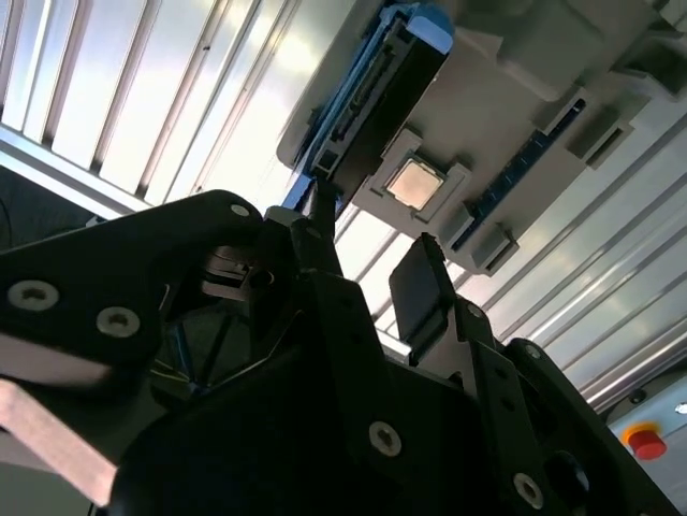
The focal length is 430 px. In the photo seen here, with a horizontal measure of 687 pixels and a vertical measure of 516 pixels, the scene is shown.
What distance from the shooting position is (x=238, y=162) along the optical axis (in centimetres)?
34.3

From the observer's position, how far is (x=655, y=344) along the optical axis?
41.9cm

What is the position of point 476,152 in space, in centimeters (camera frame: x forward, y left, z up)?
(32.0, -10.1, 7.7)

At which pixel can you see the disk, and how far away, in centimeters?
(380, 97), 16.3 centimeters

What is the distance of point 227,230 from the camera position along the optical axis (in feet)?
0.334

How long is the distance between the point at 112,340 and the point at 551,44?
0.175m

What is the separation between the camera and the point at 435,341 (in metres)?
0.123

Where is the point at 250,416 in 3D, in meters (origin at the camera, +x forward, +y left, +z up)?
(0.068, 0.015, -0.026)

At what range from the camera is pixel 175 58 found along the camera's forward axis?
304 mm

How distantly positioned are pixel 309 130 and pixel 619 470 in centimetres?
26.6

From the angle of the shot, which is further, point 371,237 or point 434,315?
point 371,237

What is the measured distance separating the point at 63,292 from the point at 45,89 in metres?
0.336

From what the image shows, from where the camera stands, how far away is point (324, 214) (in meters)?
0.138

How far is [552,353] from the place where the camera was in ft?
1.415

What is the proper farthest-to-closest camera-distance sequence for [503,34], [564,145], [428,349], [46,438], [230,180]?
[230,180] → [564,145] → [503,34] → [428,349] → [46,438]

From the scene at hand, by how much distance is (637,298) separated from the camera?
39.2 cm

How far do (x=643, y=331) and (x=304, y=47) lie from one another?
16.00 inches

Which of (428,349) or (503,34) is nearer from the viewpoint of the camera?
(428,349)
